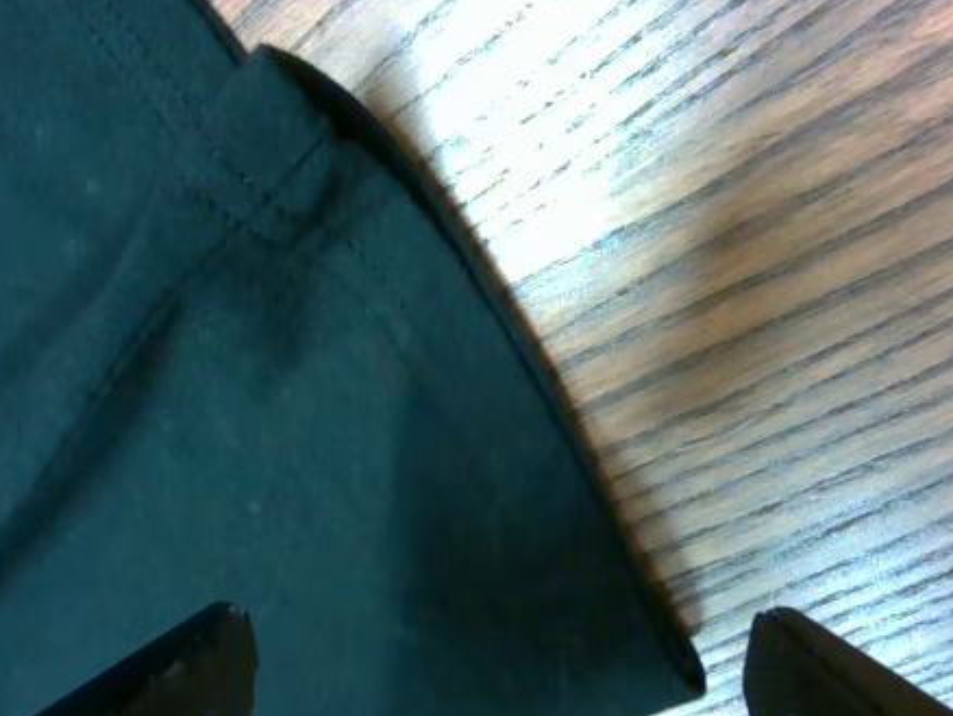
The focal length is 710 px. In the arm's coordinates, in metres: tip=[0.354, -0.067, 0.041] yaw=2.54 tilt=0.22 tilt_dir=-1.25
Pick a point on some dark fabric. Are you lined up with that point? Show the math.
Dark fabric: pixel (183, 397)
Where the gripper would land: (543, 489)
Error right in the picture ≈ -0.077 m
Error up in the picture ≈ 0.015 m
Picture right, in the arm's axes = (cos(yaw), sin(yaw)) = (cos(2.54), sin(2.54)) = (-0.824, 0.566)
Picture up, in the arm's axes = (-sin(yaw), cos(yaw)) = (-0.566, -0.824)
Move = error right * picture right + error up * picture up = -0.077 * (-0.824, 0.566) + 0.015 * (-0.566, -0.824) = (0.055, -0.056) m
Target = tip + move = (0.354, -0.067) + (0.055, -0.056) = (0.409, -0.123) m
Distance to move = sqrt(0.055^2 + (-0.056)^2) = 0.078 m
Lined up (within 0.02 m)? 0.078 >= 0.02, so no
